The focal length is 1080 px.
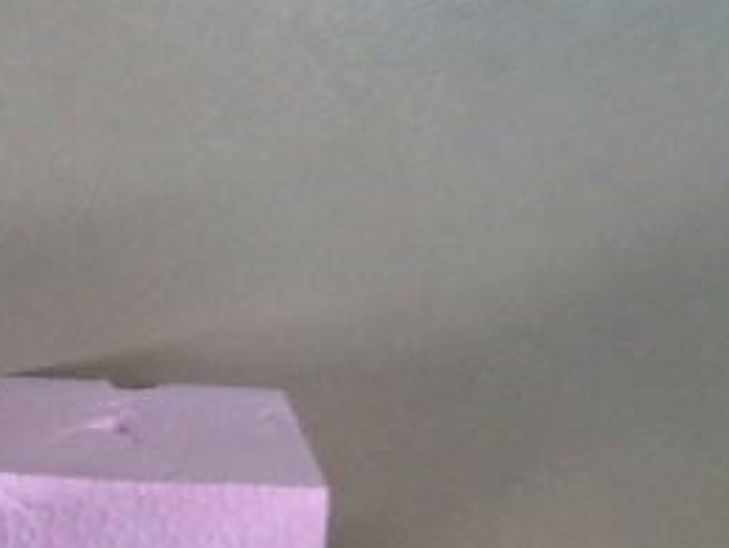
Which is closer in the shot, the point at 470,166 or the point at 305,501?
the point at 305,501

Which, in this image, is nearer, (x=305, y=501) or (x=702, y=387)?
(x=305, y=501)

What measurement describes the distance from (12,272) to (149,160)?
0.119ft

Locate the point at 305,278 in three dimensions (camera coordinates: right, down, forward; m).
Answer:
(-0.013, 0.001, 0.226)

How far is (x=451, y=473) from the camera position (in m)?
0.239

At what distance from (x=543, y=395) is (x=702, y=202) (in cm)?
5.2

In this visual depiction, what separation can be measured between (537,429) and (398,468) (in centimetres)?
3.1

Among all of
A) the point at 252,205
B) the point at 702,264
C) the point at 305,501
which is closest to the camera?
the point at 305,501

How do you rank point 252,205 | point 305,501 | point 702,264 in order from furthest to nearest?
point 702,264 > point 252,205 > point 305,501

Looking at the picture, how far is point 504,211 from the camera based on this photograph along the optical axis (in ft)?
0.760

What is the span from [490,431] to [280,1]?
0.330 feet

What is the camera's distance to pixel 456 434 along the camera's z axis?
0.238 metres

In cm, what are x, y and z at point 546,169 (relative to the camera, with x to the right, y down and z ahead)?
(3.6, -2.2, 23.2)

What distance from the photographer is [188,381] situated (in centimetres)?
22.4

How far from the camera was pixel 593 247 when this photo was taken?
236 mm

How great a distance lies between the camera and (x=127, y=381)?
0.222 m

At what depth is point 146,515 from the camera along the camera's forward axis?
16.4cm

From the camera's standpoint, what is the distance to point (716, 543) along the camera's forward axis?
253 mm

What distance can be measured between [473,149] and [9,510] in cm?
11.9

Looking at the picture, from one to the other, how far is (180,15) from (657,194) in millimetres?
105

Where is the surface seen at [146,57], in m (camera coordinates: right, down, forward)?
(-0.044, -0.043, 0.212)

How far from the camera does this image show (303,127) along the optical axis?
0.221 metres

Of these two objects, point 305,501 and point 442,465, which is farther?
point 442,465
